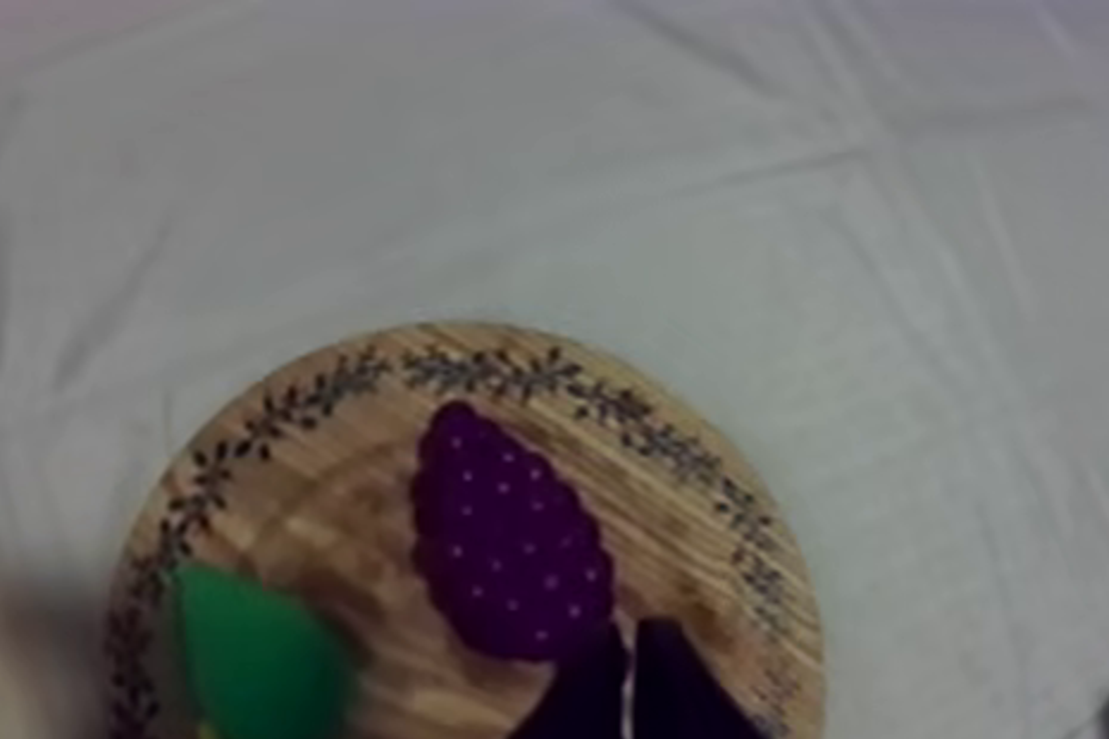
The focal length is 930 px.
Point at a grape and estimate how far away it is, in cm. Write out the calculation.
Pixel: (504, 535)
Edge pixels: (428, 588), (571, 488)
Span in the image = √((571 − 428)² + (588 − 488)²) = 174 px
Real span ≈ 7.4 cm
Depth = focal length × real span / span in the image = 930 × 7.4 / 174 = 39.6 cm
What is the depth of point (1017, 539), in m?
0.468
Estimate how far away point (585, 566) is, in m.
0.370
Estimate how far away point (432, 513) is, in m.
0.379
